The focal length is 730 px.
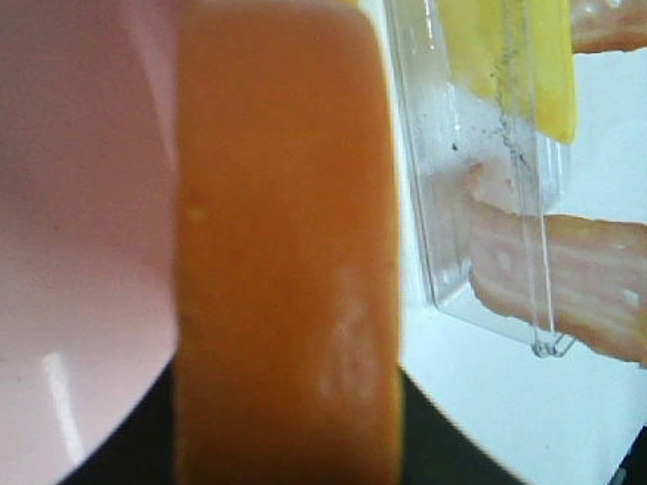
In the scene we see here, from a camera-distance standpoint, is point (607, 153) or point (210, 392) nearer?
point (210, 392)

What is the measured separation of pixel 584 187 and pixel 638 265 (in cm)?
16.5

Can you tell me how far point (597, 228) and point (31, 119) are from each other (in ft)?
0.551

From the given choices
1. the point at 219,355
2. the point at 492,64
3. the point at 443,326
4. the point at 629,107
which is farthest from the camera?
the point at 629,107

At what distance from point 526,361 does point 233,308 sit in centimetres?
33.4

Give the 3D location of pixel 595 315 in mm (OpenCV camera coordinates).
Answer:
(87, 23, 245)

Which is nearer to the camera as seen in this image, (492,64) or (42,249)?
(42,249)

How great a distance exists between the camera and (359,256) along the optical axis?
0.068 meters

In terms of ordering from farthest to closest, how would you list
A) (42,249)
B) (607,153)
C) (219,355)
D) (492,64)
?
(607,153) > (492,64) > (42,249) > (219,355)

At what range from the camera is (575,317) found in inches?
9.89

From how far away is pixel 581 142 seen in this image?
37.4 centimetres

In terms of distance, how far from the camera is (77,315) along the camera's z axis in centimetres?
16.7

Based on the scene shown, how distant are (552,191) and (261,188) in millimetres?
321

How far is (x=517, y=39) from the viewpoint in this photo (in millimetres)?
220

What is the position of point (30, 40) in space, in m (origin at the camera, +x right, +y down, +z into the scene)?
(-0.061, -0.042, 0.148)

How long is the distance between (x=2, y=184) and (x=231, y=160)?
0.334 ft

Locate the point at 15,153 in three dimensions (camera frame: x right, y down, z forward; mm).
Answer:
(-65, -19, 149)

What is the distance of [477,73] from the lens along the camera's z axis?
239 millimetres

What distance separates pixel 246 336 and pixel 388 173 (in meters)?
0.020

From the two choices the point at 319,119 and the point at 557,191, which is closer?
the point at 319,119

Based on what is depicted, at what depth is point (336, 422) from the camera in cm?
6.8

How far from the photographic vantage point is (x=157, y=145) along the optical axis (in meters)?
0.176

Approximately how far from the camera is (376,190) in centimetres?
6.9
